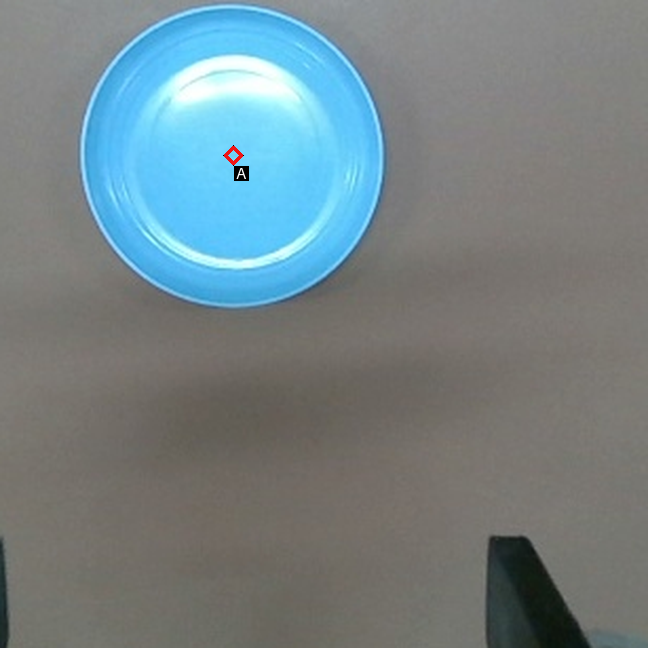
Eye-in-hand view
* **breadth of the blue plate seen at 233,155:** 20 cm
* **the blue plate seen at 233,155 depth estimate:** 55 cm
